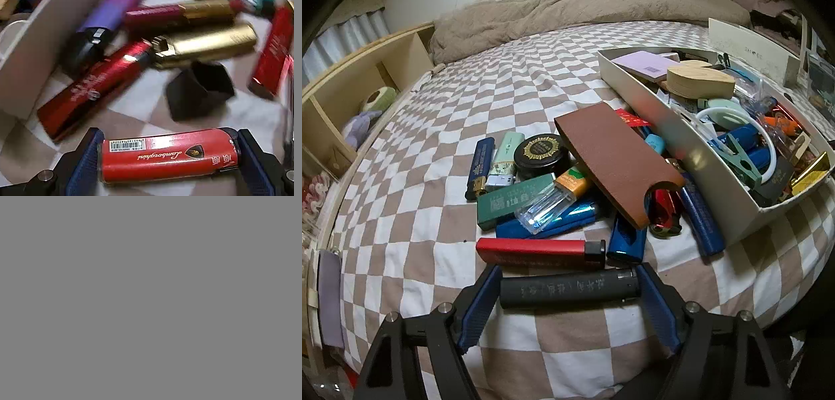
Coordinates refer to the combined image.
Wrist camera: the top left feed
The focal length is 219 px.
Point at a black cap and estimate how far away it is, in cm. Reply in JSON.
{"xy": [199, 89], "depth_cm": 10.5}
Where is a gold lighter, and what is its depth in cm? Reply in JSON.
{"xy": [202, 46], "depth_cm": 13.6}
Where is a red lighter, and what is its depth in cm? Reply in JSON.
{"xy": [168, 159], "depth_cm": 9.8}
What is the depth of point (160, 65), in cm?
13.4
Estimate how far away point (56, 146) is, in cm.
11.0
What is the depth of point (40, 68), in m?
0.112
